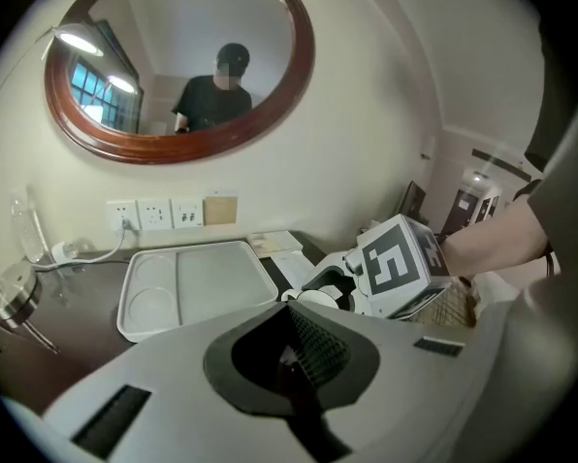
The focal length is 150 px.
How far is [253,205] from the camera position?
49.4 centimetres

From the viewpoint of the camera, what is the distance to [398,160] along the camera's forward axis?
965mm

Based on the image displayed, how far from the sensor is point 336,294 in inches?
14.58

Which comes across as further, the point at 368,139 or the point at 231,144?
the point at 368,139

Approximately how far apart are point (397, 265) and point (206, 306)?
310mm

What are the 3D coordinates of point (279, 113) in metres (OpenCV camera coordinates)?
(-0.027, -0.361, 0.370)

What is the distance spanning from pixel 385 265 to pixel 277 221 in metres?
0.495

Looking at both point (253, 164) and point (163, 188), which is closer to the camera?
point (163, 188)

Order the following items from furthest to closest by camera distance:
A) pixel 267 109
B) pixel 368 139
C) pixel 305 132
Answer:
pixel 368 139 > pixel 305 132 > pixel 267 109

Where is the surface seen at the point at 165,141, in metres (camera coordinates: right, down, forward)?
(-0.296, -0.214, 0.250)

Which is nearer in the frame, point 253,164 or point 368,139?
point 253,164

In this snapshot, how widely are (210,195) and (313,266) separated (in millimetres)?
386

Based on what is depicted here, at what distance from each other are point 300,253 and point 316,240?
12.42 inches

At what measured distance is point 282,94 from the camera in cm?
34.7

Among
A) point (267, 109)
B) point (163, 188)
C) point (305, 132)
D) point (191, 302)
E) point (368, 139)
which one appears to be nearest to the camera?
point (191, 302)

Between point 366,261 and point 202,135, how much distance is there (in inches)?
17.01

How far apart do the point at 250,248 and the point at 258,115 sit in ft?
1.284

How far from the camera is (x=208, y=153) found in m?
0.325

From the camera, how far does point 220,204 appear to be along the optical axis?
0.428 metres

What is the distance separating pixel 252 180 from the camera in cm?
45.0

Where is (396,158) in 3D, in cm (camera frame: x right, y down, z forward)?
(85.0, -56.8, 93.2)

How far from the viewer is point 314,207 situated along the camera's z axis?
0.666 m

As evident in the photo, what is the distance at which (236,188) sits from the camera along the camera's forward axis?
1.421 ft
